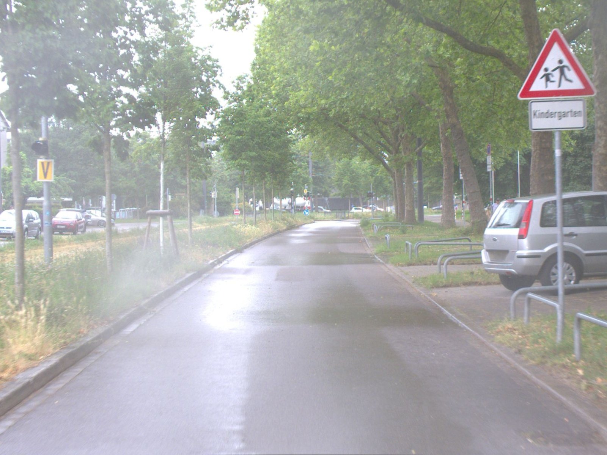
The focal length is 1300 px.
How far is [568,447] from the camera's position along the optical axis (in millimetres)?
8615

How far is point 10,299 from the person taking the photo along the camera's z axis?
14983 millimetres

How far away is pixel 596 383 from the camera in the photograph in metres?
10.7

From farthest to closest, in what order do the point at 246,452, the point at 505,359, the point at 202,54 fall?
1. the point at 202,54
2. the point at 505,359
3. the point at 246,452

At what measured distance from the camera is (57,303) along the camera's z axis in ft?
47.5

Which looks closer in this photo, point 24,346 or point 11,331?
point 24,346

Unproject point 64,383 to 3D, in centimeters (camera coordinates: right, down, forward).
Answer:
(-204, 132, 1113)

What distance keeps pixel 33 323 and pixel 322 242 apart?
12.0ft

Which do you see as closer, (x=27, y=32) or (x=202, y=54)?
(x=27, y=32)

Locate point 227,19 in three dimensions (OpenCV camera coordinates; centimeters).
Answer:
(-181, -493, 3095)

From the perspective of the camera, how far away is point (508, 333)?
48.3 ft

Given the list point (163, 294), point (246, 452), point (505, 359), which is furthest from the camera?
point (163, 294)

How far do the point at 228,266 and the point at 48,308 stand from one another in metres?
15.9

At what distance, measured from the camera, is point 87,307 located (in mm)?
15149

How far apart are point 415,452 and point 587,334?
406cm

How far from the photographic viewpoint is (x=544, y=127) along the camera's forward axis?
13910 mm

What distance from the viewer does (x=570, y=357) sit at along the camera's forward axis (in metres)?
12.4

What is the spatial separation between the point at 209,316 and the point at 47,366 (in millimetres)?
5979

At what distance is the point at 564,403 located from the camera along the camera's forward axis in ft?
34.2

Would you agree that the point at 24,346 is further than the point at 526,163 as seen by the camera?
No

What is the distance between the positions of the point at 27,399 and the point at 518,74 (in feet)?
21.7

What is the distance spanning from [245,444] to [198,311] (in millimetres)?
9753

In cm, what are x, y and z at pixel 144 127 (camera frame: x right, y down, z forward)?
(-256, -160, 2090)
